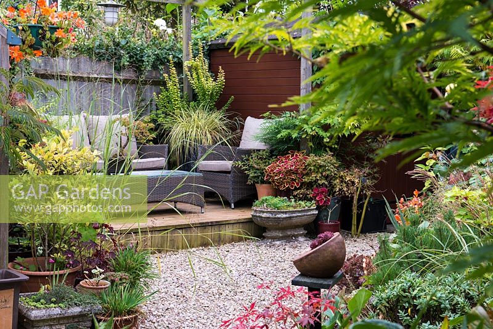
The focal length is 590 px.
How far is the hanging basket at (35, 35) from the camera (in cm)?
496.9
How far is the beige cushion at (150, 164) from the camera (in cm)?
671.1
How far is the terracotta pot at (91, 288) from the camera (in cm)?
329.1
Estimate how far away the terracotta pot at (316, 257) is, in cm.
267.6
